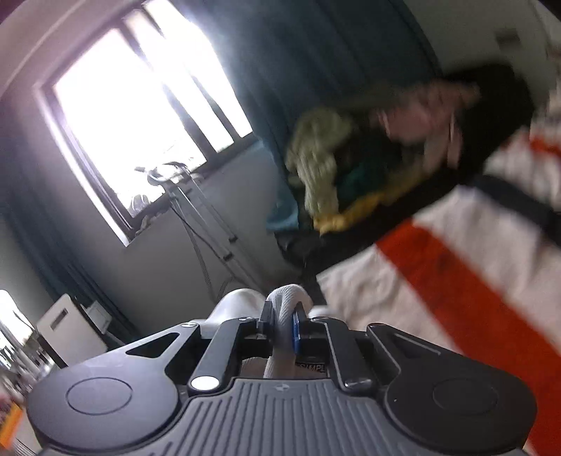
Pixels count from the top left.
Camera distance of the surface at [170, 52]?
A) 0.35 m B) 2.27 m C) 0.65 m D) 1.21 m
D)
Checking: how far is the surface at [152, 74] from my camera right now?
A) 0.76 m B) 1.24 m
B)
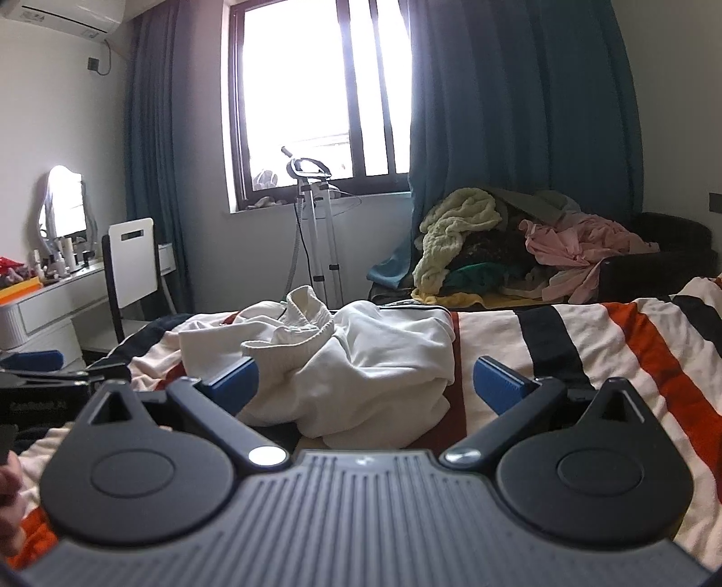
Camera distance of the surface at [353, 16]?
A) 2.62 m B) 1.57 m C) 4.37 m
B)
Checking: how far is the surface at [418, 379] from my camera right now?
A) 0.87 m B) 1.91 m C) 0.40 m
C)
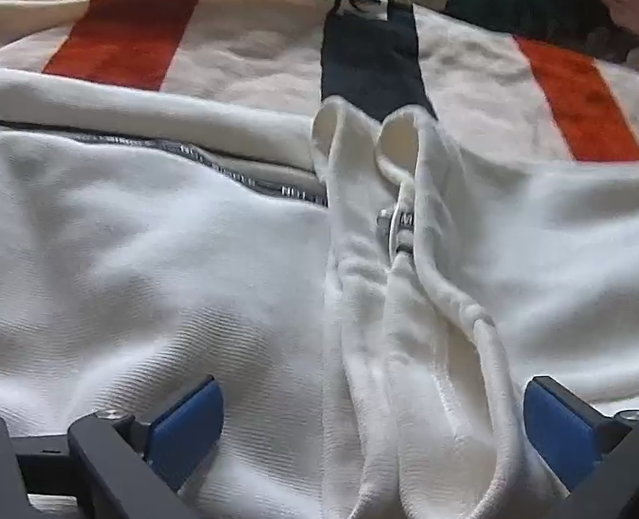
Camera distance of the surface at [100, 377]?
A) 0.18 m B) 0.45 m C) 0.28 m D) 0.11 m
A)
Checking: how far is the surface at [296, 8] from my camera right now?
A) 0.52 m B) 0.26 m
A)
